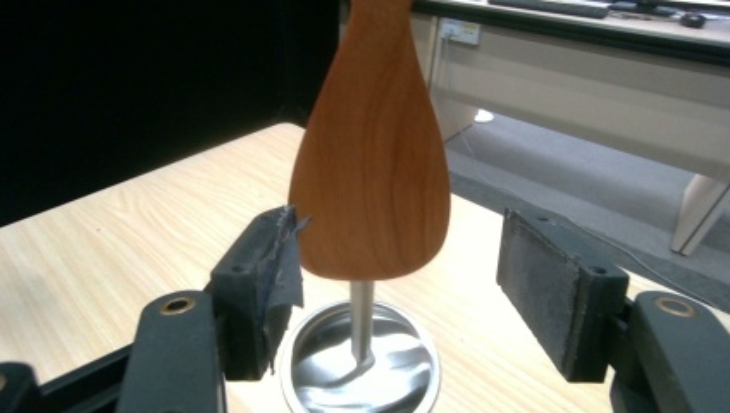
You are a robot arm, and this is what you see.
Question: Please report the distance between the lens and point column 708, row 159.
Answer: approximately 1.435 metres

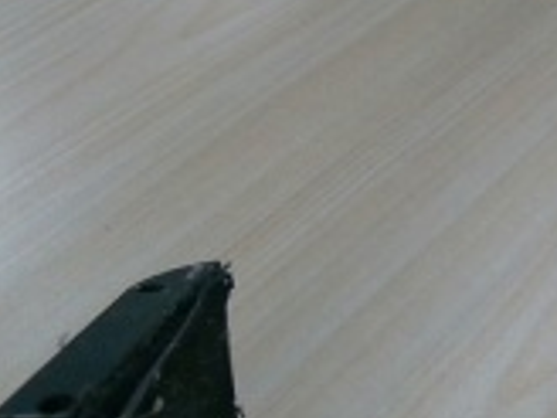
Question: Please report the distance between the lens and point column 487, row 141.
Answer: approximately 0.217 metres

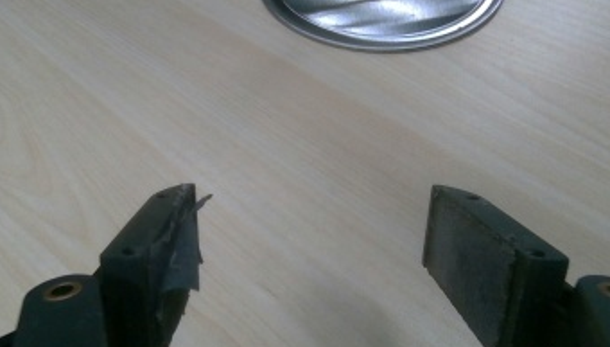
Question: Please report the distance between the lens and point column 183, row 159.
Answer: approximately 0.173 metres

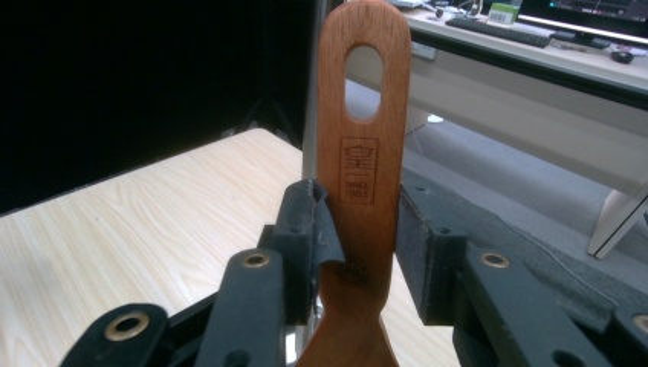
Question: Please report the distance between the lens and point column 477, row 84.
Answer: approximately 1.681 metres

